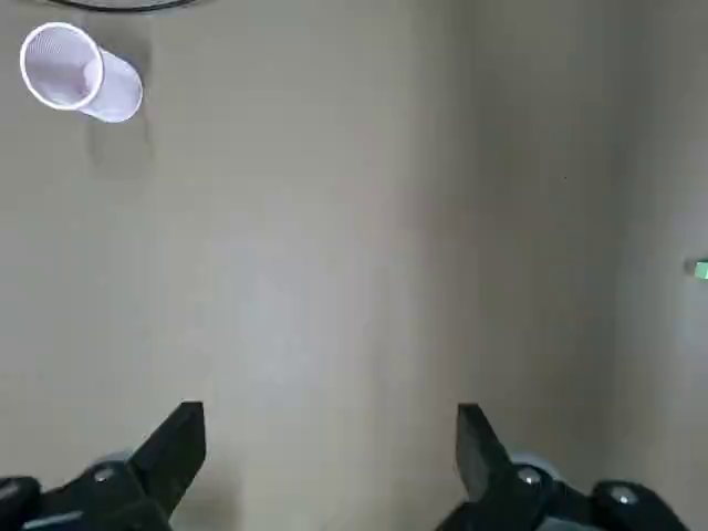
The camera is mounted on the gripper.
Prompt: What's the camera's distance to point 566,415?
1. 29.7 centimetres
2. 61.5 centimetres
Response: 2.

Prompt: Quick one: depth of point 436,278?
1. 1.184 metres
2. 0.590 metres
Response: 2.

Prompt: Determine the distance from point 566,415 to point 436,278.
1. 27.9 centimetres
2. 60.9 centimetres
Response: 1.

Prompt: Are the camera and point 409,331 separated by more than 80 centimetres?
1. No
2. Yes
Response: 1.

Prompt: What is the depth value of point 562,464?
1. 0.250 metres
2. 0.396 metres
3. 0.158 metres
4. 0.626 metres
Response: 4.

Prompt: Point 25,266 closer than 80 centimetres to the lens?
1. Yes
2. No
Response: 1.

